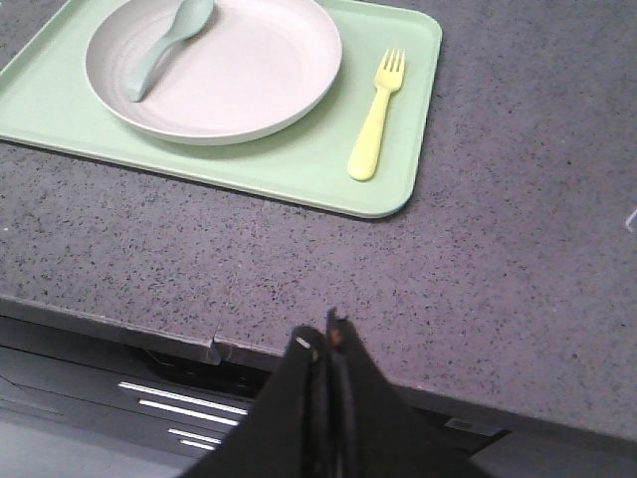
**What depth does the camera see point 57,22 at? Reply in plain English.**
Approximately 48.7cm.

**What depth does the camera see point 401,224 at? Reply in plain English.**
Approximately 37.3cm.

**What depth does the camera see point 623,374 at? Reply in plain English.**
Approximately 31.2cm.

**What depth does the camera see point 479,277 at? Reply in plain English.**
Approximately 34.9cm.

